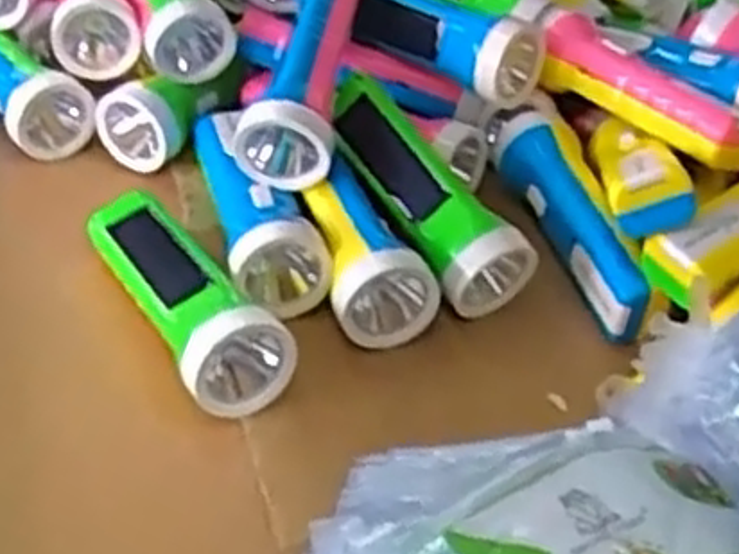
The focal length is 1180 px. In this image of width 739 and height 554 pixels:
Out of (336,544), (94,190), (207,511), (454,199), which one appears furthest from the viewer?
(94,190)

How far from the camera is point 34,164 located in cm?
75.1

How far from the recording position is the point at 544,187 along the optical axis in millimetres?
689

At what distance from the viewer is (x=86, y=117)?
74.6 cm

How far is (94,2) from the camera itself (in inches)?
28.77

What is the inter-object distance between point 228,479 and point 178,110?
26.7cm

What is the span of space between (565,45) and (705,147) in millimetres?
127

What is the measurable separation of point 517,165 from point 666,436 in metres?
0.235

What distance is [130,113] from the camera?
0.723 metres

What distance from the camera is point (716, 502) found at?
1.536 ft

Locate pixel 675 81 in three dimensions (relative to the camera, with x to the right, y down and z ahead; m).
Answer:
(0.184, -0.118, 0.698)

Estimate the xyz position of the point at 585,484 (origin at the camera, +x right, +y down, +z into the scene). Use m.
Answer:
(0.087, 0.083, 0.476)

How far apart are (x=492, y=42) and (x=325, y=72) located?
0.104m

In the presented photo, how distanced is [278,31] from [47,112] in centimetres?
15.4

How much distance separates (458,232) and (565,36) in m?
0.164

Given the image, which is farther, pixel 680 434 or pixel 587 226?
pixel 587 226

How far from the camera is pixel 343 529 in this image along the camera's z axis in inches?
18.89

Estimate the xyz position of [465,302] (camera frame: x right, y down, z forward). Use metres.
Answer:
(0.053, 0.014, 0.650)

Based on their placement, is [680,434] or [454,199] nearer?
[680,434]

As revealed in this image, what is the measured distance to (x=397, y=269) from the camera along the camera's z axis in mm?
603

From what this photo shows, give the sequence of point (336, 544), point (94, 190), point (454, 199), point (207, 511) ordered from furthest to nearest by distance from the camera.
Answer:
1. point (94, 190)
2. point (454, 199)
3. point (207, 511)
4. point (336, 544)

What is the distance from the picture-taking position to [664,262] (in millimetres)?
602
